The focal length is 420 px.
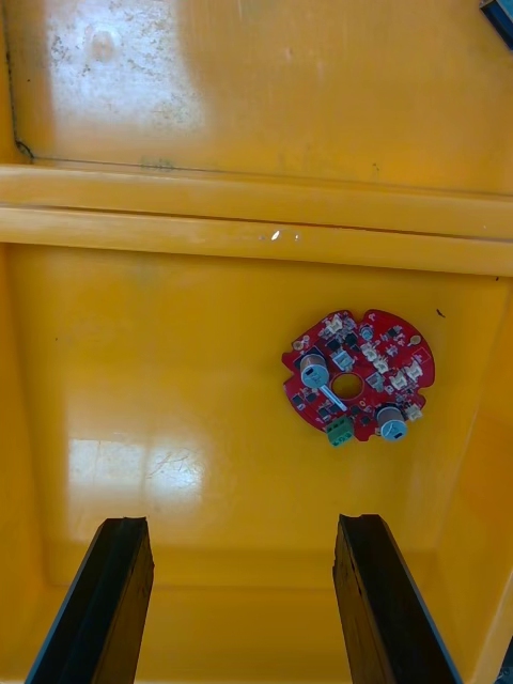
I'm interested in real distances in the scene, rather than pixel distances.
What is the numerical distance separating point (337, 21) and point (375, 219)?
11.2 centimetres

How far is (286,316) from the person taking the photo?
25.5 centimetres

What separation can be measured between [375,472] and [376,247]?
0.185 metres

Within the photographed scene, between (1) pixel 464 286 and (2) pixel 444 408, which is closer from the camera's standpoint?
(1) pixel 464 286

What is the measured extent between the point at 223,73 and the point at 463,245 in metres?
0.146

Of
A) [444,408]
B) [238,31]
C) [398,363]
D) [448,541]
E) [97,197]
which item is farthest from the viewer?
[448,541]

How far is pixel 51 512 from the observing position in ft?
0.989

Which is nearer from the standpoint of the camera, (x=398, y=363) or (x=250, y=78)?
(x=250, y=78)

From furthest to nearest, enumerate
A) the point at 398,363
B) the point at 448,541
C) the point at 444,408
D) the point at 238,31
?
1. the point at 448,541
2. the point at 444,408
3. the point at 398,363
4. the point at 238,31

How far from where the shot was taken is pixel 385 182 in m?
0.233

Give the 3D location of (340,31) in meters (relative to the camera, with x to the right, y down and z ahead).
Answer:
(0.047, -0.151, 0.208)

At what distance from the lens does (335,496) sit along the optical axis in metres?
0.304

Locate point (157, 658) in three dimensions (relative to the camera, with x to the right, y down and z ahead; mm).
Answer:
(-61, 226, 286)

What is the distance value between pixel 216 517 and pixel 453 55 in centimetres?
32.1

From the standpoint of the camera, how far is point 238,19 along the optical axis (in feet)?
0.674

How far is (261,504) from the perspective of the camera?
304 millimetres

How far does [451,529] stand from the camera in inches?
12.15

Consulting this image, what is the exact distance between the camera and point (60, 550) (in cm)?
31.3

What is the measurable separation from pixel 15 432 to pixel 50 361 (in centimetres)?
5.2

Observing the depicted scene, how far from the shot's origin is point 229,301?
0.824 feet

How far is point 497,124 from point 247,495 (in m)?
0.277

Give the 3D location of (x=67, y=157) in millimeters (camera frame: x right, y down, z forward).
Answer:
(-96, -93, 224)

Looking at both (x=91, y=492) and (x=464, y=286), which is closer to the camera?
(x=464, y=286)
